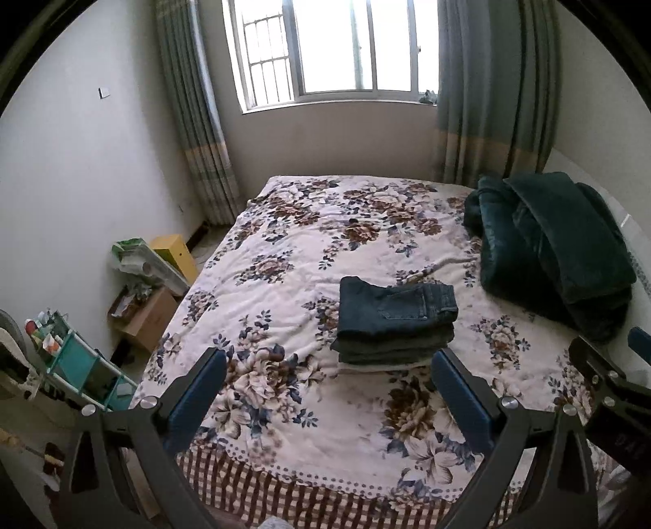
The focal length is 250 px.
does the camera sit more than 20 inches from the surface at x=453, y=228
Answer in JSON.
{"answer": true}

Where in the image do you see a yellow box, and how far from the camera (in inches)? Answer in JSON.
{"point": [172, 252], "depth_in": 56.6}

